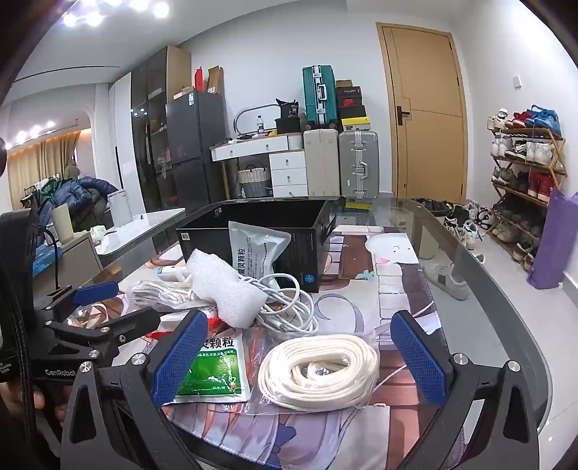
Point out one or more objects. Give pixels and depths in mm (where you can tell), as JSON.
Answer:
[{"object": "foam block", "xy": [224, 286], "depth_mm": 175}, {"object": "white cable", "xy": [289, 304]}, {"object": "green sachet", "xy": [213, 372], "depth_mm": 138}, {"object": "grey-white pouch", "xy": [258, 250], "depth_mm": 223}, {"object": "box", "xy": [310, 250], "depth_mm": 221}]

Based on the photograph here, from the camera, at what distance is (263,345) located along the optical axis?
16.8 centimetres

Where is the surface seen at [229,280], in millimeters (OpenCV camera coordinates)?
(-59, 25, 179)

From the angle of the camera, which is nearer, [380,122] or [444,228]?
[444,228]

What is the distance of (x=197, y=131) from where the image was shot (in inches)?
75.17

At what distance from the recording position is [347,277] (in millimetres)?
263

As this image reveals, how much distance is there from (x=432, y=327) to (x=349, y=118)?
203.0 cm

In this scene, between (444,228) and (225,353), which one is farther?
(444,228)

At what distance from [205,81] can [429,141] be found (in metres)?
2.769

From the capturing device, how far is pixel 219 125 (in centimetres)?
217.0

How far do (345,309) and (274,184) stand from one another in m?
2.015

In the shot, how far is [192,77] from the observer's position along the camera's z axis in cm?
204.4

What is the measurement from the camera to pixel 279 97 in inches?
80.87

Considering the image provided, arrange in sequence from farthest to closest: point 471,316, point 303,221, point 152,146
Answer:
point 152,146
point 303,221
point 471,316

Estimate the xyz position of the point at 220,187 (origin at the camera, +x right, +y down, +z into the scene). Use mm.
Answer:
(-909, -719, 2350)

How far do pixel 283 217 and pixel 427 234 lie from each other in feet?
1.024

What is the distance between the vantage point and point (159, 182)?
2392 mm

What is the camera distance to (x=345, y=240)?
1.180 feet
